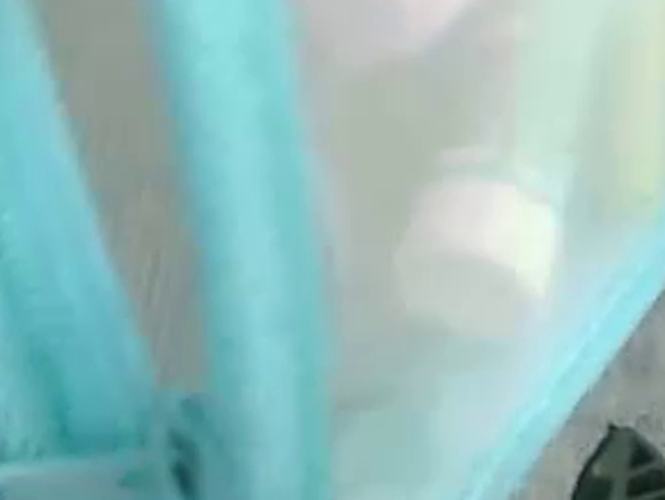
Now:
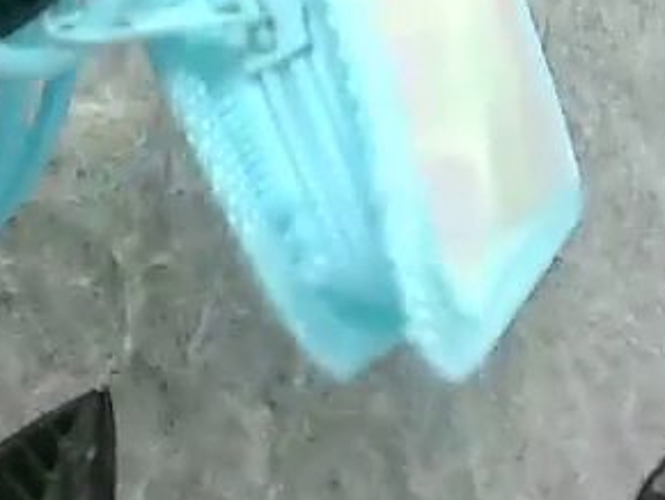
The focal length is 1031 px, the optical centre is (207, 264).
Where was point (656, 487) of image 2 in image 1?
on the gripper
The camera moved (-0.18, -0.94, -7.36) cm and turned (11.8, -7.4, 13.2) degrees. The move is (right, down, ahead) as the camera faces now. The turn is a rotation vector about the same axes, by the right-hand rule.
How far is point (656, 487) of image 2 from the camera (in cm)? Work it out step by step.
In image 1: it moves with the camera, so can't triangulate
Depth ≈ 11.4 cm
